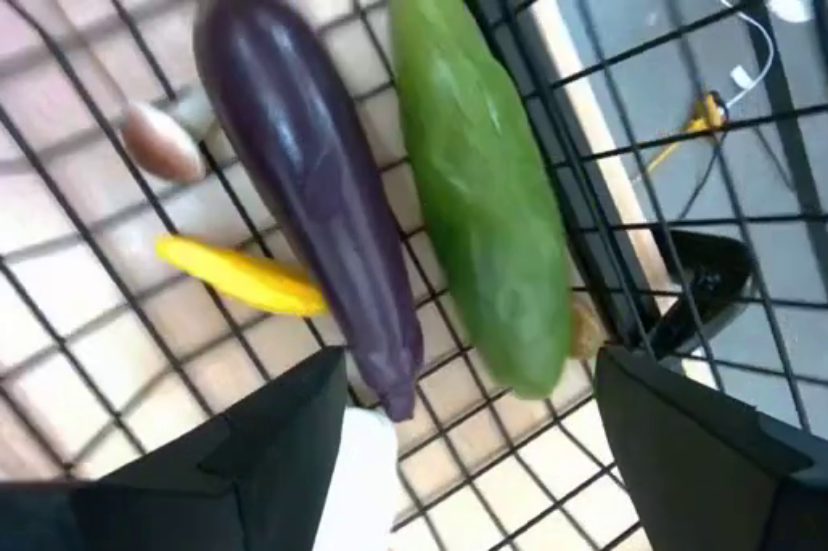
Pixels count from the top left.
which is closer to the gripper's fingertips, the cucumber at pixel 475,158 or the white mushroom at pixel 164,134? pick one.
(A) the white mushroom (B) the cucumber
B
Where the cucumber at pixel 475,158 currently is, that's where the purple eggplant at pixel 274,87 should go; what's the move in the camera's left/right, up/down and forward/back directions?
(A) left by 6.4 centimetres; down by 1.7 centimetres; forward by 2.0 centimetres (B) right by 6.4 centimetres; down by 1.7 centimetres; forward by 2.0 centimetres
B
